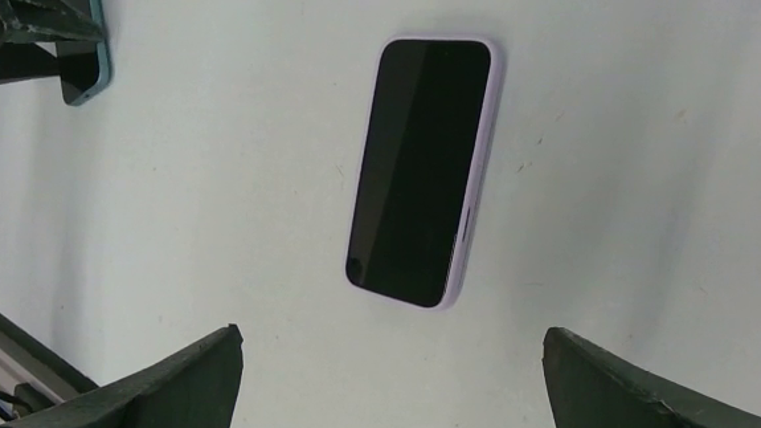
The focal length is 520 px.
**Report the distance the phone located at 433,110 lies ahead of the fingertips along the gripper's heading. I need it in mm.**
170 millimeters.

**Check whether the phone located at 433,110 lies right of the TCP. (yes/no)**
Yes.

